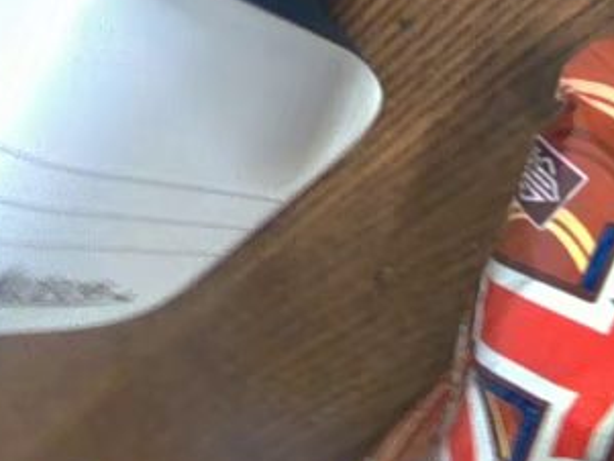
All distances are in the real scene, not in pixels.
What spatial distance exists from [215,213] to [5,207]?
38mm

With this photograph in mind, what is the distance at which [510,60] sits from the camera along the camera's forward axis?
0.356 ft

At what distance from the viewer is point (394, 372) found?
12.7 cm

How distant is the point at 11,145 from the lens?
0.094 metres

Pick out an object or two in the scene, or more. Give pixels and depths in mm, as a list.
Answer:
- snack bar (598, 372): 78 mm

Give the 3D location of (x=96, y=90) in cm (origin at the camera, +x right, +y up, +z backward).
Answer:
(-2.6, 1.8, -8.9)

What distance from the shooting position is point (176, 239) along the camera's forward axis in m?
0.135

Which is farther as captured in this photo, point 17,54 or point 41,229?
point 41,229

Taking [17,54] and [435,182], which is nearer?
[17,54]

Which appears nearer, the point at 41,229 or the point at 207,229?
the point at 41,229

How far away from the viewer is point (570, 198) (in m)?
0.080

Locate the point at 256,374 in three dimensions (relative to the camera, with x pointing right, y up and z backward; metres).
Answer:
(-0.011, -0.032, -0.148)

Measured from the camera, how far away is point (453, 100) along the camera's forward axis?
11.5cm

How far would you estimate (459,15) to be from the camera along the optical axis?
11.3 cm

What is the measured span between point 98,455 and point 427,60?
0.449 ft

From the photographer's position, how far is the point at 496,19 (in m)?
0.109

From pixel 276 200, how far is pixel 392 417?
0.049 metres

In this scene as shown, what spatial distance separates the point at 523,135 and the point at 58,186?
0.073 meters
